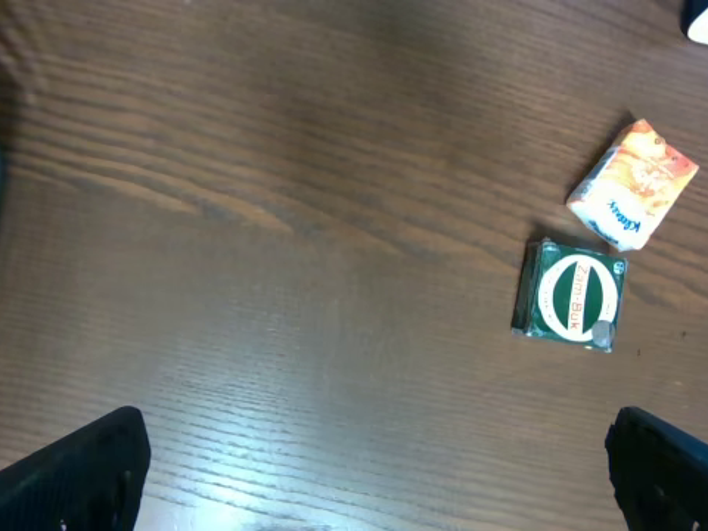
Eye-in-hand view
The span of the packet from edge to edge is 7.6 cm.
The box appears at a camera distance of 31.0 cm.
